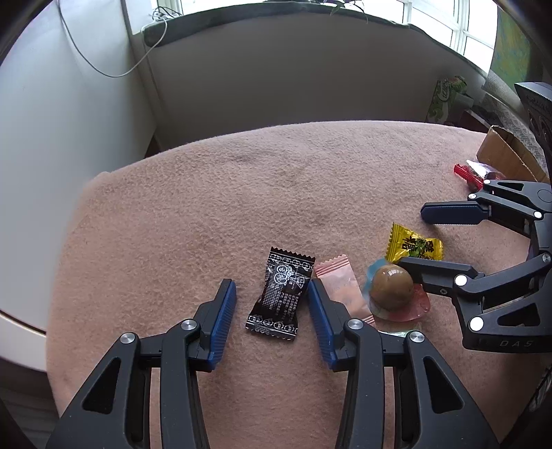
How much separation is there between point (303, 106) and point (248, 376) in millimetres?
705

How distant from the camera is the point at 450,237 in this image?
0.130m

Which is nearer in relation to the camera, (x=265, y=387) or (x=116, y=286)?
(x=265, y=387)

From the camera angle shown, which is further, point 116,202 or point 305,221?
point 116,202

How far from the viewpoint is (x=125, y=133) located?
1.133ft

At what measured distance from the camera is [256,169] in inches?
7.05

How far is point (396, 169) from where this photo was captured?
0.569 feet

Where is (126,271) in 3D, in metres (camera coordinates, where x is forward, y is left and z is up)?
(0.130, 0.109, -0.031)

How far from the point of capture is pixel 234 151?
193mm

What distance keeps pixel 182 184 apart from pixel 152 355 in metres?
0.147

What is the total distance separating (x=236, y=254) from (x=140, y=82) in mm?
589

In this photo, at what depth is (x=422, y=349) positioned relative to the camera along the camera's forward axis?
55mm

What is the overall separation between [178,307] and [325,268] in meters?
0.093

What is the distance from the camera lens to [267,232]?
143 millimetres

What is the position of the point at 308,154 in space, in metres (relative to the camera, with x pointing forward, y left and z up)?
(0.184, -0.034, 0.068)

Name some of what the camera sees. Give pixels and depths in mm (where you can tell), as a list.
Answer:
- clear blister cup (392, 287)
- pale pink sachet (340, 287): 117 mm
- pink fleece cloth (207, 207): 157 mm
- black printed candy wrapper (281, 294): 111 mm

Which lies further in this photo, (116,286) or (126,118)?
(126,118)

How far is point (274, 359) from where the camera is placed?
97 millimetres
